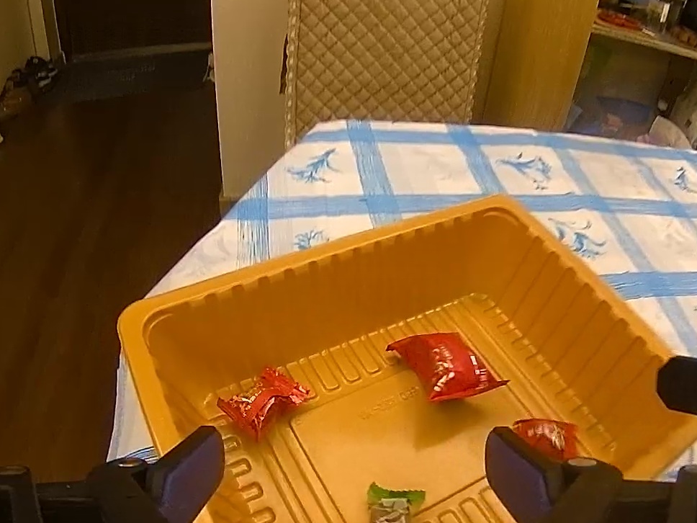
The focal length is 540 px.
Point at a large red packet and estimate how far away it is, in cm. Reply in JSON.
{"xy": [450, 366], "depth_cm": 30.1}
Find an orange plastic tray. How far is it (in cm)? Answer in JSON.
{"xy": [520, 224], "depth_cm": 35.3}
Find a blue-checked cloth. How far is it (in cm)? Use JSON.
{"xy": [621, 195], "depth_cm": 51.6}
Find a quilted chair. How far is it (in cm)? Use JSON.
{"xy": [391, 15], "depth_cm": 100.7}
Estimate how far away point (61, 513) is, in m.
0.083
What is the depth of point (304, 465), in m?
0.288
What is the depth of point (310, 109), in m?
1.126
